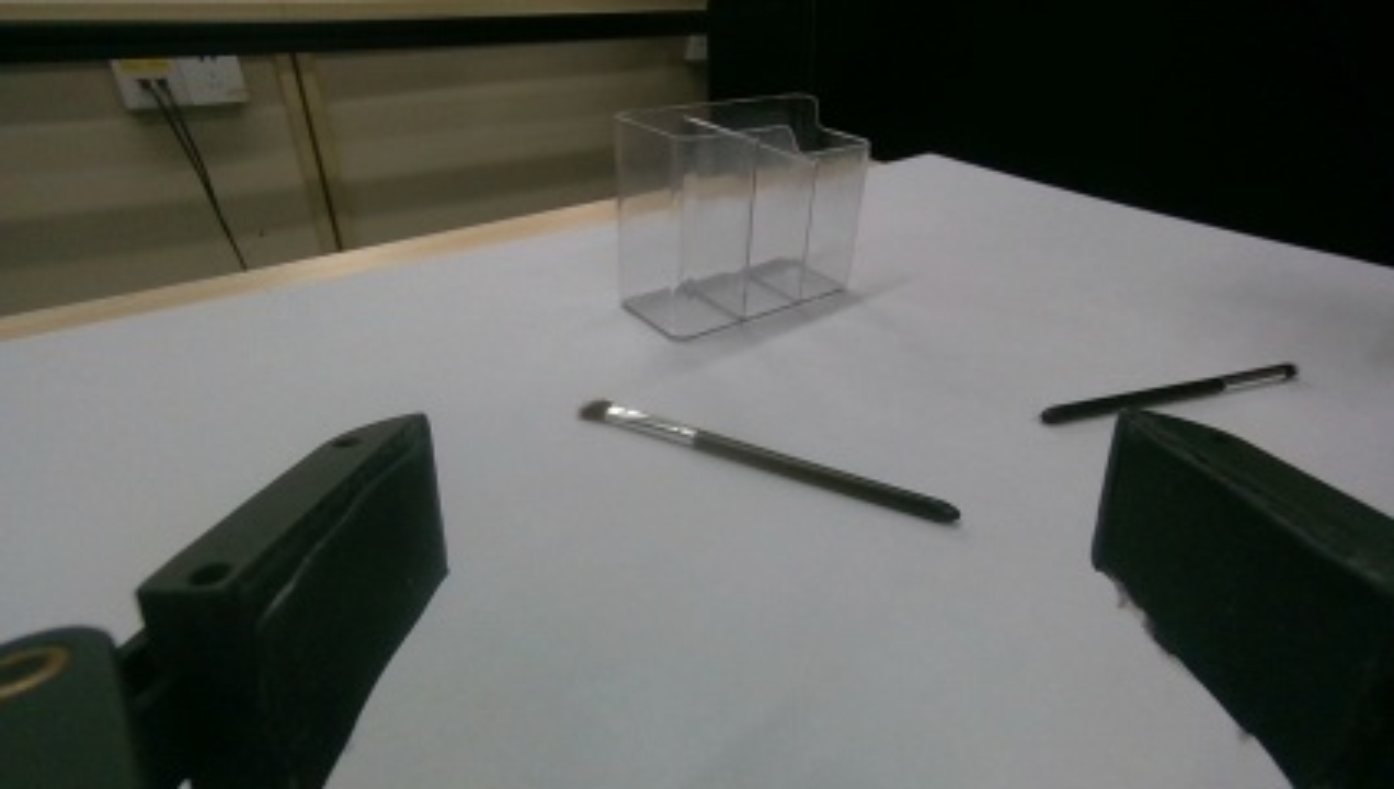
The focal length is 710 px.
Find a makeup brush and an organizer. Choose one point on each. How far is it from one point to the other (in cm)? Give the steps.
Makeup brush: at (626, 419), depth ≈ 29.8 cm
Organizer: at (741, 179), depth ≈ 33.3 cm
Difference in the image plane ≈ 12.2 cm
Depth difference = 33.3 − 29.8 = 3.5 cm
Distance = √(difference in the image plane² + depth difference²) = √(12.2² + 3.5²) = 12.7 cm
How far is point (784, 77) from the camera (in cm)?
146.8
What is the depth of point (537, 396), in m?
0.313
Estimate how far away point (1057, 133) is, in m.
1.073
